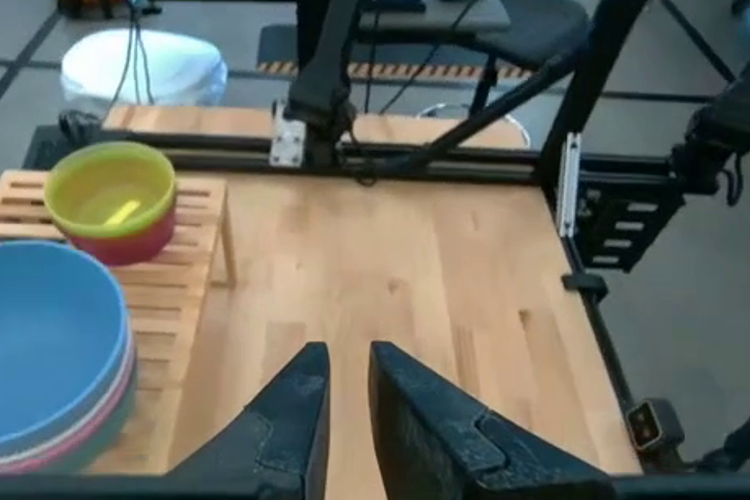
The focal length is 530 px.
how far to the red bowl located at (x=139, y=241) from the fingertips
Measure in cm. About 40.5 centimetres straight-line.
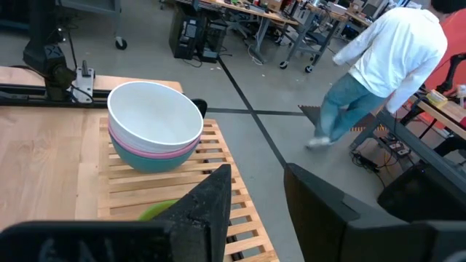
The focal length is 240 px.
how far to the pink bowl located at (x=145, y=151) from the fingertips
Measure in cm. About 26.5 centimetres straight-line.
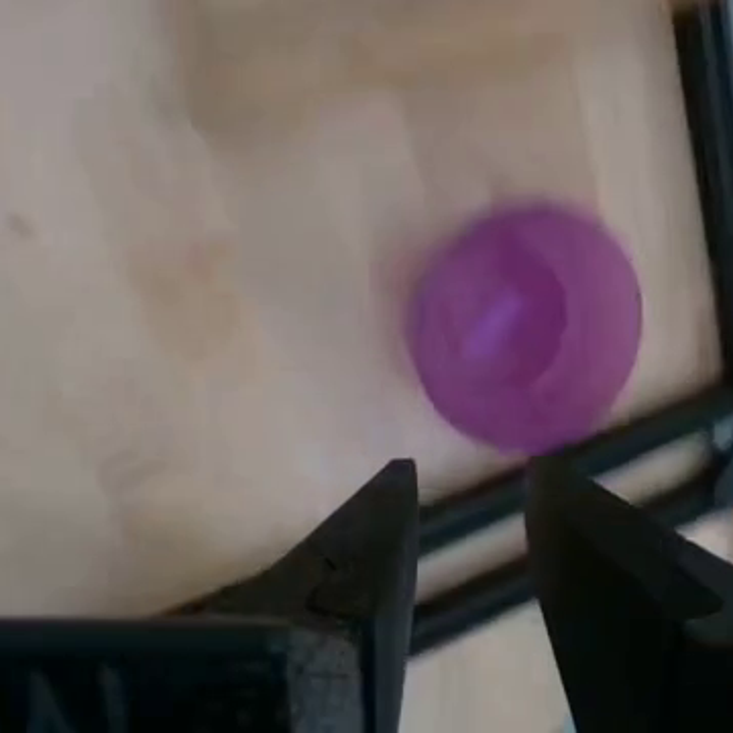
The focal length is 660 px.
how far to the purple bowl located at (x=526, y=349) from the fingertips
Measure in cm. About 25.1 centimetres straight-line.
